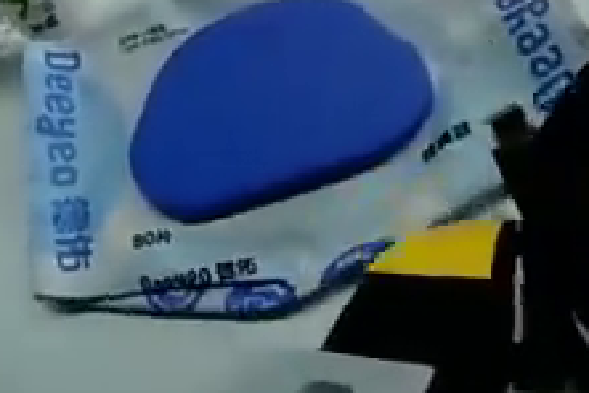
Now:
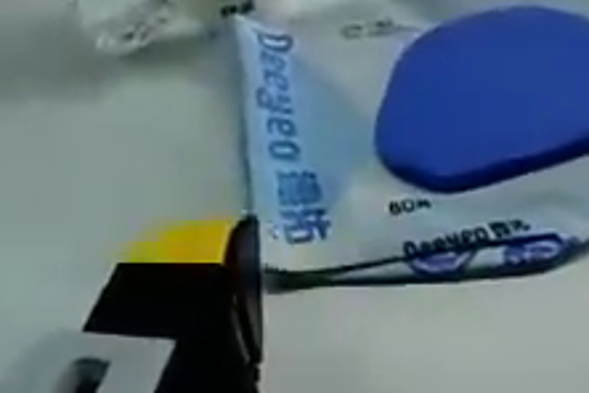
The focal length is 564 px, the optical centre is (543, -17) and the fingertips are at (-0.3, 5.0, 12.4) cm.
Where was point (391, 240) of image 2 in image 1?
[133, 273]
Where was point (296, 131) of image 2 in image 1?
[76, 155]
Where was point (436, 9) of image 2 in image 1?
[209, 6]
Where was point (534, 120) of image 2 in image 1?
[282, 141]
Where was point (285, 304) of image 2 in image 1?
[69, 326]
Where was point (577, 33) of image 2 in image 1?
[346, 27]
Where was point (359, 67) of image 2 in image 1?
[132, 82]
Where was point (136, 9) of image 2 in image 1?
out of view
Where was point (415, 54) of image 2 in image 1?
[175, 65]
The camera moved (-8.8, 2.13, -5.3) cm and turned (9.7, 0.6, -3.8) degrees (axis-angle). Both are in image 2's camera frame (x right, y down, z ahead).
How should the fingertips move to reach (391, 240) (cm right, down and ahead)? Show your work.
In image 1: (133, 273)
Lens distortion: too large to triangulate
Depth ~ 16.0 cm
Right of the camera ~ -4.8 cm
Down from the camera ~ 8.1 cm
From the fingertips = (right, down, depth) - fingertips = (-4.8, 8.1, 16.0) - (-0.3, 5.0, 12.4) = (-4.5, 3.1, 3.6) cm
Between the fingers? no
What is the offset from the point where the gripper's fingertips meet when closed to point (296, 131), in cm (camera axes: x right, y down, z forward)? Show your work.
In image 1: (76, 155)
Lens distortion: too large to triangulate
Depth ~ 18.7 cm
Right of the camera ~ -9.0 cm
Down from the camera ~ 5.4 cm
From the fingertips = (right, down, depth) - fingertips = (-9.0, 5.4, 18.7) - (-0.3, 5.0, 12.4) = (-8.7, 0.4, 6.3) cm
Between the fingers? no
